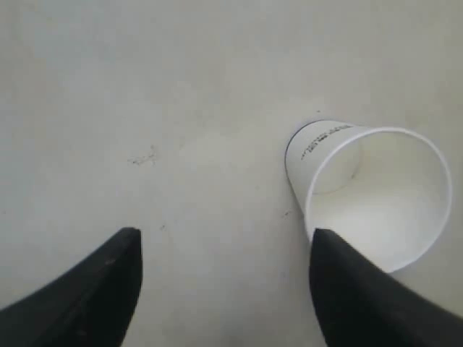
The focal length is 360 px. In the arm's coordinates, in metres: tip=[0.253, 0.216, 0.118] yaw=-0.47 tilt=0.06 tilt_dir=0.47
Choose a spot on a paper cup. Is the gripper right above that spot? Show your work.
Paper cup: pixel (369, 196)
Spot straight below the gripper: (220, 150)
Gap right in the image ~ 0.091 m
Gap up in the image ~ -0.020 m
Image right, in the arm's axes = (cos(yaw), sin(yaw)) = (cos(-0.47), sin(-0.47)) = (0.892, -0.453)
Image up, in the arm's axes = (-sin(yaw), cos(yaw)) = (0.453, 0.892)
Move = gap right * image right + gap up * image up = 0.091 * (0.892, -0.453) + (-0.020) * (0.453, 0.892) = (0.072, -0.059) m
Goal = tip + move = (0.253, 0.216) + (0.072, -0.059) = (0.325, 0.157) m
Distance to move = sqrt(0.072**2 + (-0.059)**2) = 0.093 m
Lined up (within 0.02 m)? 0.093 >= 0.02, so no
